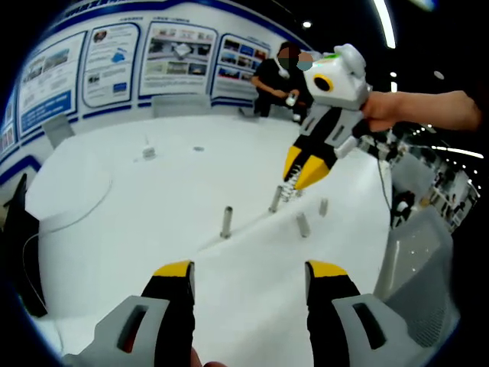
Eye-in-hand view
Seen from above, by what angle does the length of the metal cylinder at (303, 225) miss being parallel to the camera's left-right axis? about 89 degrees
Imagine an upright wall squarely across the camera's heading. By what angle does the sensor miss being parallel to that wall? about 32 degrees
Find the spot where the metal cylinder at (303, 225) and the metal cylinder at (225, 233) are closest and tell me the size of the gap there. about 0.13 metres
